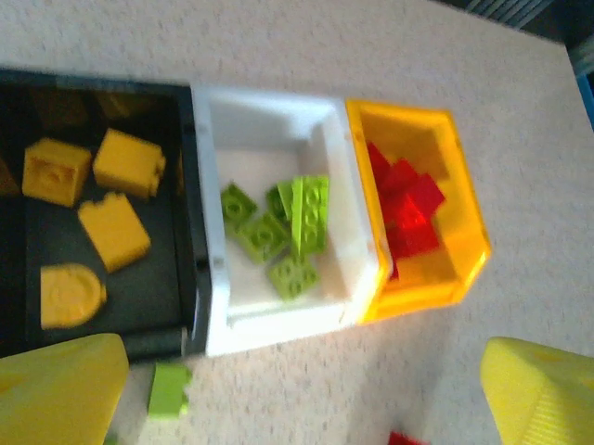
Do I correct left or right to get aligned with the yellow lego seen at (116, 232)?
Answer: The answer is left.
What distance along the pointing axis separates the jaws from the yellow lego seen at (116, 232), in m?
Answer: 0.141 metres ahead.
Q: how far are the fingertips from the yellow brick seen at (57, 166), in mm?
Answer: Estimated at 235 millimetres.
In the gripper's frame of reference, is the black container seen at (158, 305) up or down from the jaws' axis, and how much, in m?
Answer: Go 0.104 metres down.
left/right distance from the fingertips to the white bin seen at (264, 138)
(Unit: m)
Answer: It's 0.034 metres to the left.
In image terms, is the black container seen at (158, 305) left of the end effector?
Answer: Yes.
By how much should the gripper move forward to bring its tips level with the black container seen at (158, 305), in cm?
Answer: 14.1 centimetres ahead.
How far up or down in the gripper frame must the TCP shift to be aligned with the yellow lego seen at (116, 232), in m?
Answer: Move 0.042 metres down.
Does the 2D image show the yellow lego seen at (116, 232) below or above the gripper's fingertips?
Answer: The yellow lego seen at (116, 232) appears above the gripper's fingertips in the 2D image.
